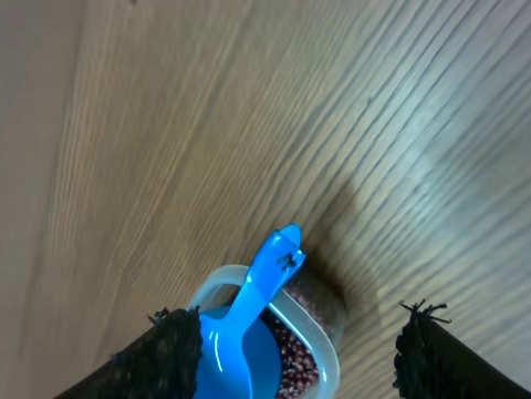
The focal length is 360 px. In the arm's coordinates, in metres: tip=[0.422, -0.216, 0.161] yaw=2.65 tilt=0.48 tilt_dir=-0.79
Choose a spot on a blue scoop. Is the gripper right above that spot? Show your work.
Blue scoop: pixel (238, 375)
Spot straight below the gripper: (420, 186)
Gap right in the image: about -0.088 m
Gap up in the image: about -0.116 m
Image right, in the arm's axes = (cos(yaw), sin(yaw)) = (cos(2.65), sin(2.65)) = (-0.882, 0.472)
Image up, in the arm's axes = (-sin(yaw), cos(yaw)) = (-0.472, -0.882)
Move = gap right * image right + gap up * image up = -0.088 * (-0.882, 0.472) + (-0.116) * (-0.472, -0.882) = (0.132, 0.061) m
Goal = tip + move = (0.422, -0.216) + (0.132, 0.061) = (0.554, -0.155) m
Length of the move = sqrt(0.132^2 + 0.061^2) = 0.145 m
Lined up (within 0.02 m)? 0.145 >= 0.02, so no
